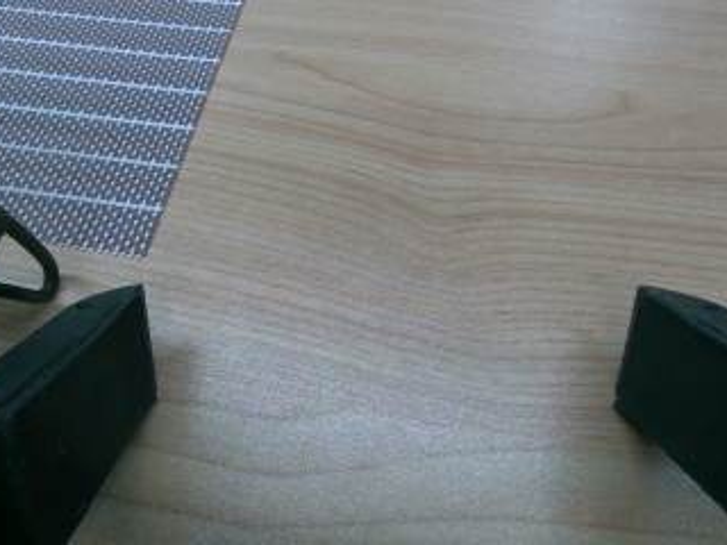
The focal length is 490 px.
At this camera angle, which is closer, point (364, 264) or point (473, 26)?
point (364, 264)

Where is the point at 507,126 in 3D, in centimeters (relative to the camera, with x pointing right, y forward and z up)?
(3.7, 12.9, 3.8)

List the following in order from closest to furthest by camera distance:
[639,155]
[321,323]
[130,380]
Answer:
[130,380] → [321,323] → [639,155]

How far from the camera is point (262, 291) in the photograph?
4.15 inches

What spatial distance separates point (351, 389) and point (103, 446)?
4.5cm

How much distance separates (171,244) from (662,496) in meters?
0.110

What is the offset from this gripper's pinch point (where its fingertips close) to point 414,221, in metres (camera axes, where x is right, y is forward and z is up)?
(0.008, 0.002, 0.020)

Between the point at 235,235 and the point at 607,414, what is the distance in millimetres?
86

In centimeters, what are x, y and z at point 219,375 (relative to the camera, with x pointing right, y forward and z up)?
(-2.9, 9.7, -2.1)

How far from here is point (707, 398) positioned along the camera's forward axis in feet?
0.235

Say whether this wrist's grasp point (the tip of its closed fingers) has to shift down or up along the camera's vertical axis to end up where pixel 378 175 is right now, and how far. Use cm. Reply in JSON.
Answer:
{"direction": "up", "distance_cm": 3.2}

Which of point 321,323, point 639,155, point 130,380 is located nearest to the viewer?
point 130,380

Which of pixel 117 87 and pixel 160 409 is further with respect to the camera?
pixel 117 87

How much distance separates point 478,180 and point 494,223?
1.2cm

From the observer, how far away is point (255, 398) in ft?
0.312

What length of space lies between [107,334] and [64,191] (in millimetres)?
64

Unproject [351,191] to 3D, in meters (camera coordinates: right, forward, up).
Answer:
(-0.003, 0.118, 0.019)

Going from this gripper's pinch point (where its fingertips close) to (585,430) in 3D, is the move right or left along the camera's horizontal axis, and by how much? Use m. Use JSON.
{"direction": "right", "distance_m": 0.038}

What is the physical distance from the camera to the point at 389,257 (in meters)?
0.110

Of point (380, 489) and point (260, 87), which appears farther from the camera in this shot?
point (260, 87)

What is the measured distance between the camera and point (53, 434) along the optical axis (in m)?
0.058

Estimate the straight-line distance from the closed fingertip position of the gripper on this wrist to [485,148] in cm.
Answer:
4.9

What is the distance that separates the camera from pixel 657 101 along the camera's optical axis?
135 millimetres

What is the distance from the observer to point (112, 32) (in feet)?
0.458

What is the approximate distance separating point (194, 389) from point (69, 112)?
0.084 m

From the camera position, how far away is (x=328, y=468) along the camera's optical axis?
90mm

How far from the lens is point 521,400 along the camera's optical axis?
0.320 feet
